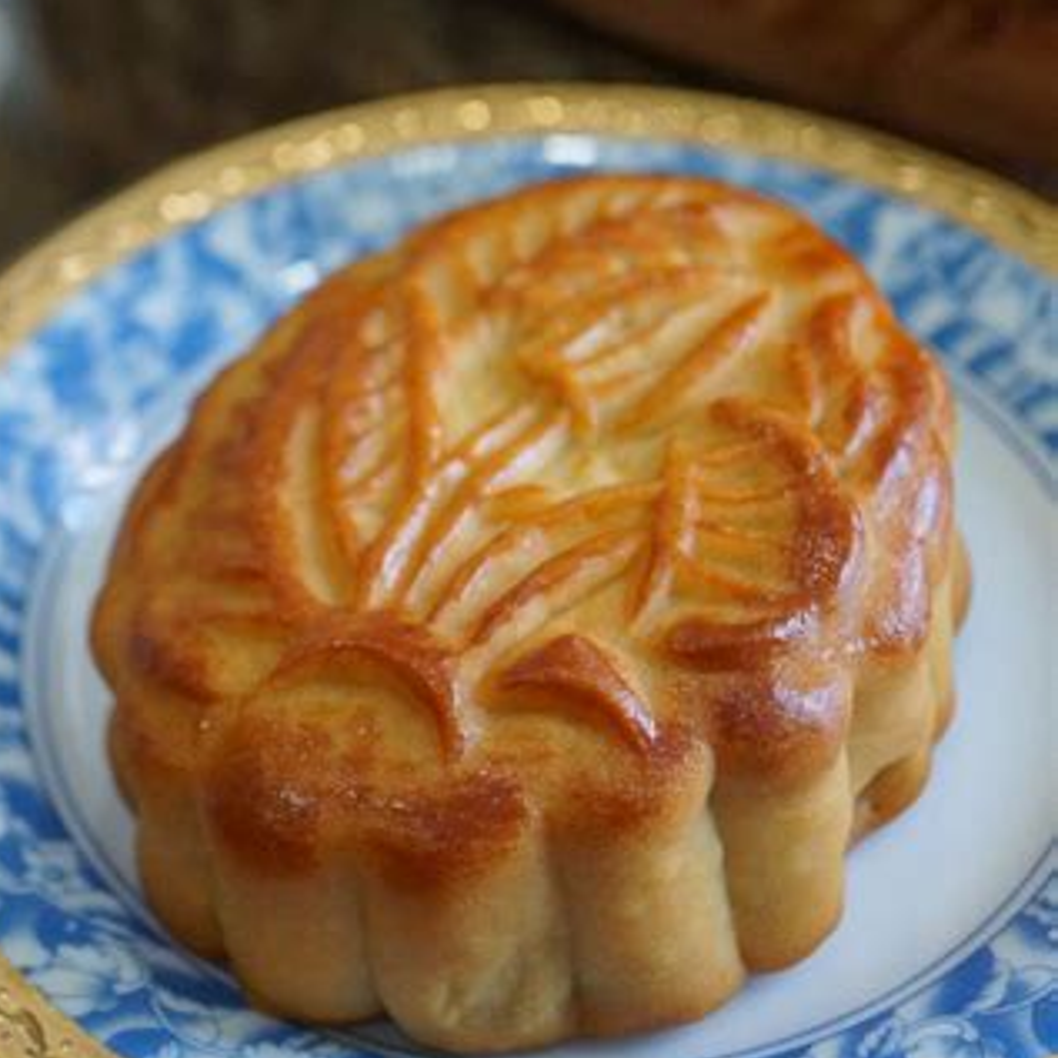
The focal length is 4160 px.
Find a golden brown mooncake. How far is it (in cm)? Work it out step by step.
Pixel: (542, 619)
Edges: (215, 952), (862, 272)
Size in the image = sqrt((862 - 215)^2 + (952 - 272)^2) = 939 px
Physical size ≈ 7.8 cm
Distance = focal length * physical size / size in the image = 4160 * 7.8 / 939 = 34.6 cm
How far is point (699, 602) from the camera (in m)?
0.342
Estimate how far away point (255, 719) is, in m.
0.342
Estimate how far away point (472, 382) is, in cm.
36.3
